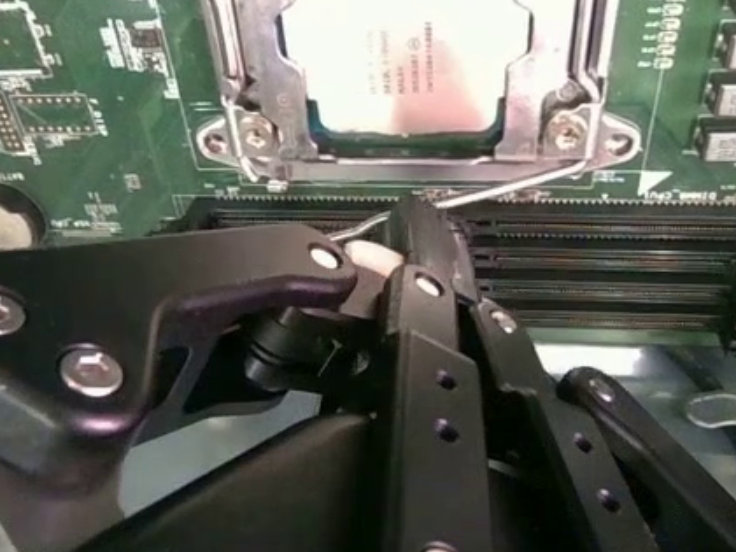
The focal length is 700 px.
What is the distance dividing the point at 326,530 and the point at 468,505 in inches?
0.58

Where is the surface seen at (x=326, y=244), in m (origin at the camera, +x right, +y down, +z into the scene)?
(-0.007, -0.005, 0.115)

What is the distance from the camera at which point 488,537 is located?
69mm

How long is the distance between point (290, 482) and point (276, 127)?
0.104 meters

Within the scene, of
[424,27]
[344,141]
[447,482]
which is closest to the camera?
[447,482]

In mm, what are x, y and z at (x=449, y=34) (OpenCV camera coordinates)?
(16, -49, 139)

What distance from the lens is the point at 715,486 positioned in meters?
0.103

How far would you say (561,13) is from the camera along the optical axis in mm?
136

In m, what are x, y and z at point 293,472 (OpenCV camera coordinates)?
(-0.008, 0.021, 0.075)

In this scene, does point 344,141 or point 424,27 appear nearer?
point 424,27

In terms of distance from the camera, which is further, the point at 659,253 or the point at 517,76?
the point at 659,253

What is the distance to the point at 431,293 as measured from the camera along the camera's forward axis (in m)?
0.118

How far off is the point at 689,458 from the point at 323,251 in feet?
0.219

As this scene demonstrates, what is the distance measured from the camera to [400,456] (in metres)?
0.074

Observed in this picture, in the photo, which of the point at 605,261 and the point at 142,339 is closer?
the point at 142,339

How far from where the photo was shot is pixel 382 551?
0.063 m

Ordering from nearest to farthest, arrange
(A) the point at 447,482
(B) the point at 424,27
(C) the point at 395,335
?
(A) the point at 447,482
(C) the point at 395,335
(B) the point at 424,27

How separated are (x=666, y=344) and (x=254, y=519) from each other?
0.515 ft

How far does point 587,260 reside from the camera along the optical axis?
177 mm

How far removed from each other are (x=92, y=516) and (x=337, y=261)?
57mm

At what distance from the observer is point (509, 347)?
11.8cm

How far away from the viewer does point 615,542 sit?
0.077 metres

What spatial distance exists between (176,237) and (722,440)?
148 millimetres
